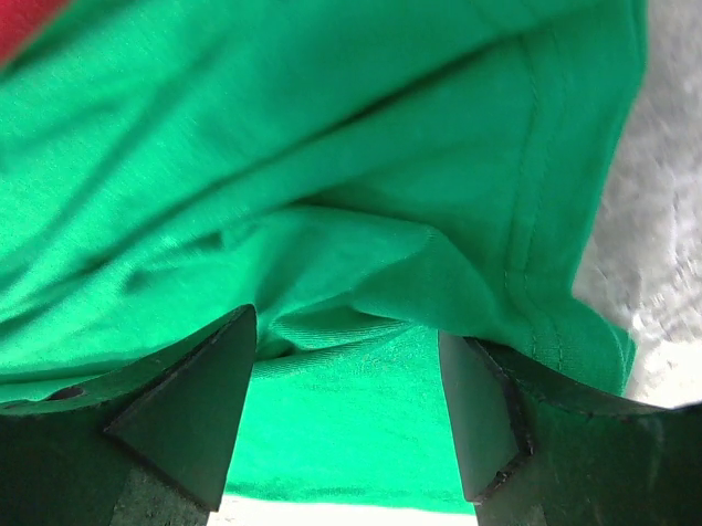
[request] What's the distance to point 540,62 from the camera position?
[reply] approx. 9.0 centimetres
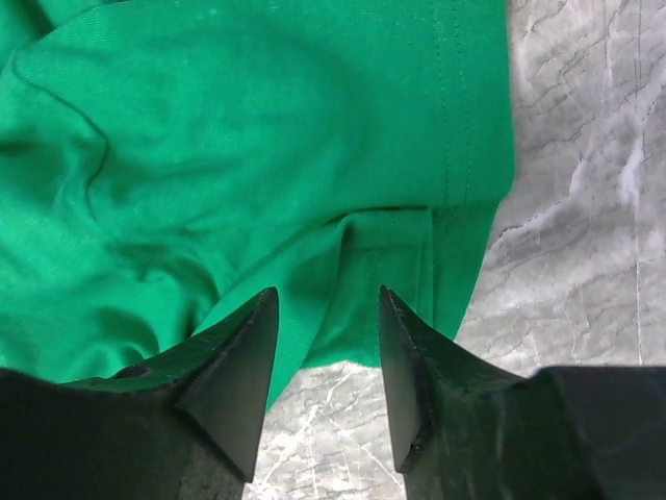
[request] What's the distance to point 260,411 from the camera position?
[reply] approx. 11.8 centimetres
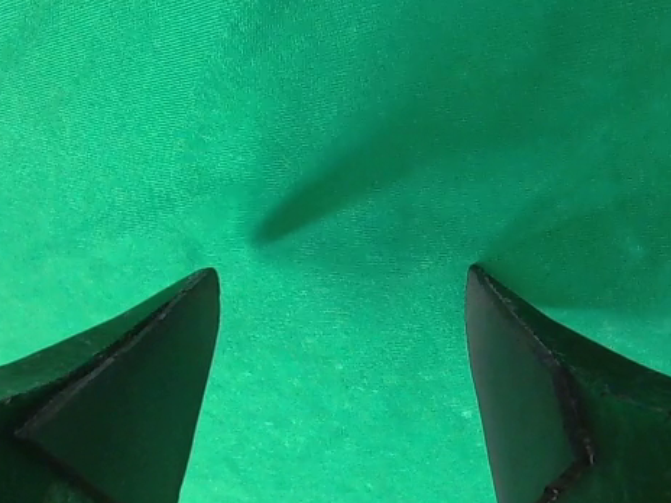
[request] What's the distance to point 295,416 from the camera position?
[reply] approx. 20.3 centimetres
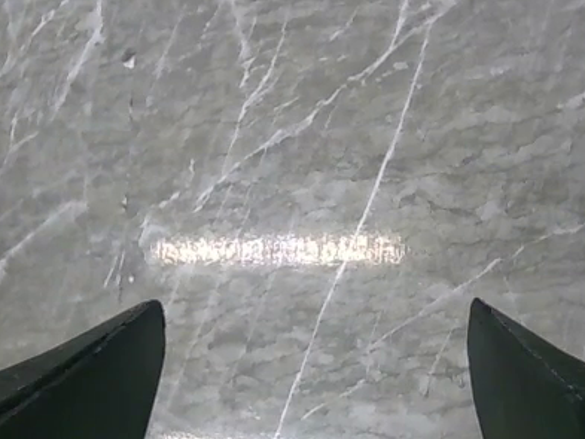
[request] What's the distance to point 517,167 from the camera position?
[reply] approx. 32.8 centimetres
